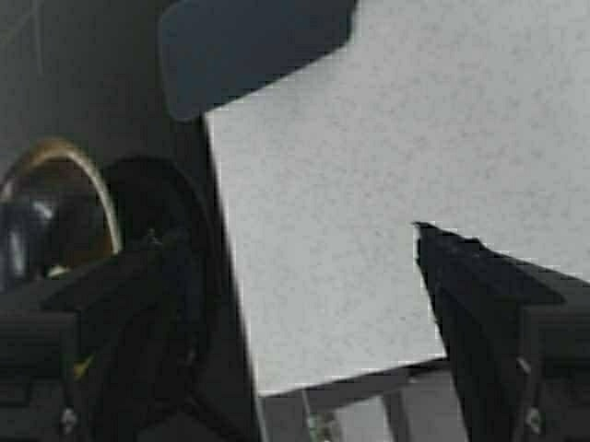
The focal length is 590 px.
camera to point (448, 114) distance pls 26.3 centimeters
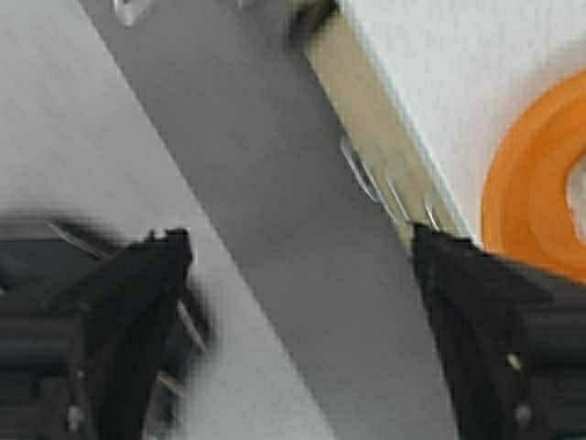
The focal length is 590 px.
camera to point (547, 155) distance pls 37.4 centimeters
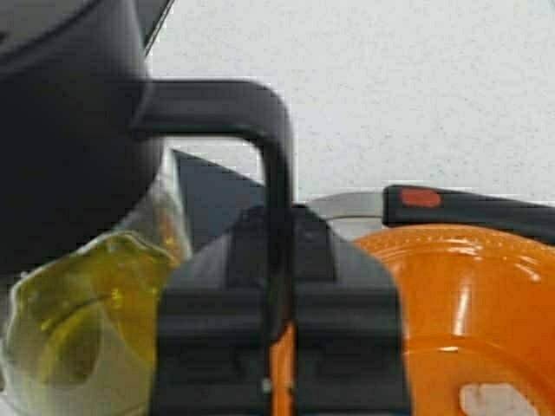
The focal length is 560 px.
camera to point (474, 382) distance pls 23.3 centimeters
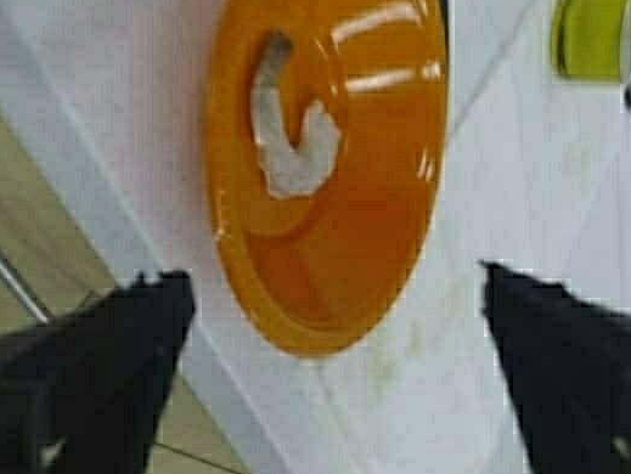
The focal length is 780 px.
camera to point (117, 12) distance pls 24.0 centimeters
